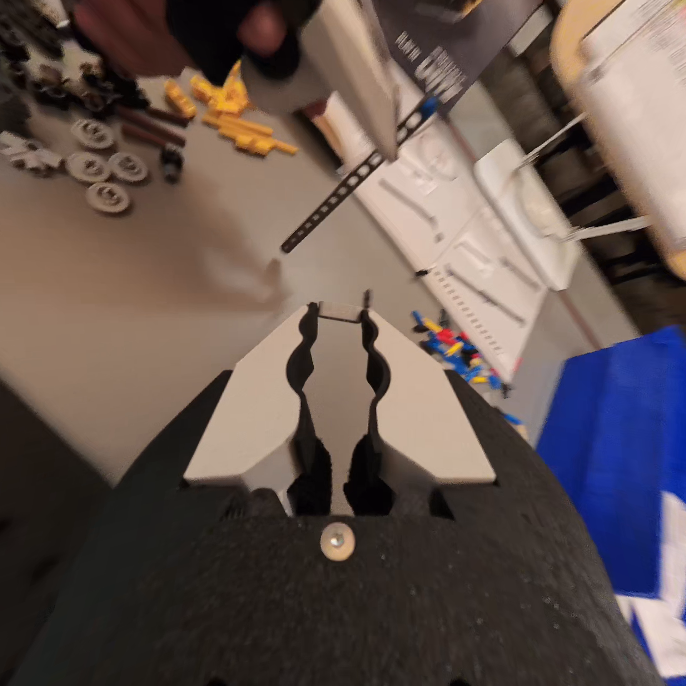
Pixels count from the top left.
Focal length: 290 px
**I'd like the distance from the camera to the point at (519,406). Reply in plain English.**
31.1 cm.

**what is distance of the point at (43,376) to the camera
Reply in plain English.**
The depth is 13.5 cm.

**If I'm looking through this camera, how far away is the point at (597,381)? Reply in plain English.**
31.4 cm or so.

**From the camera, how far is the point at (186,471)? Reply in plain English.**
Close to 6.4 cm.

